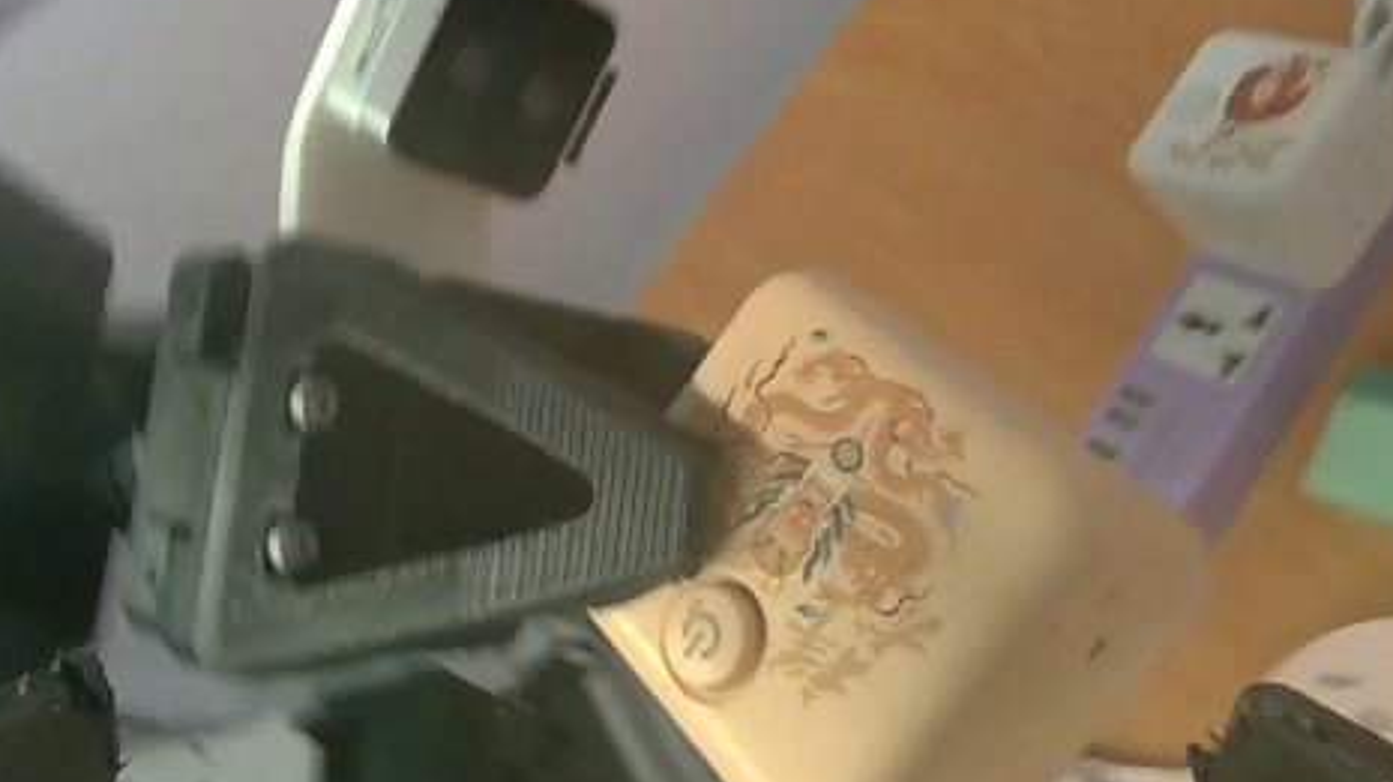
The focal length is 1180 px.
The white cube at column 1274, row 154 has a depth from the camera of 34 centimetres.
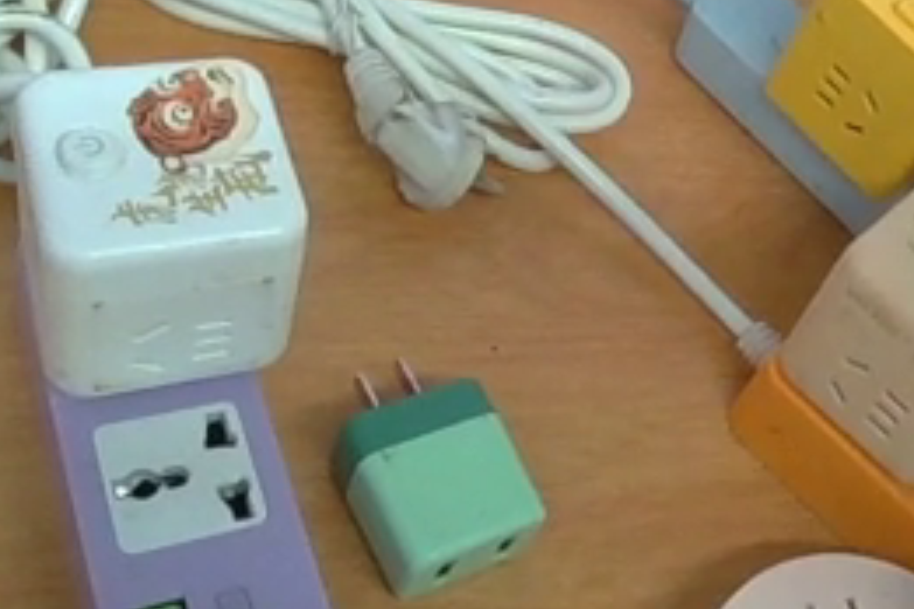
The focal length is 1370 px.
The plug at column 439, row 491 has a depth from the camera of 35 centimetres.
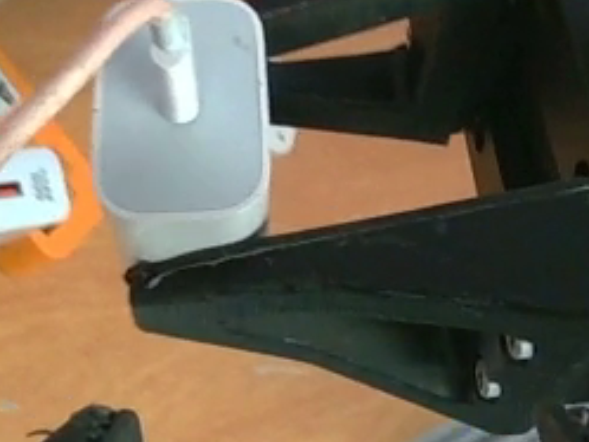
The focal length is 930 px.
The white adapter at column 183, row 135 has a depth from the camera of 15 centimetres.
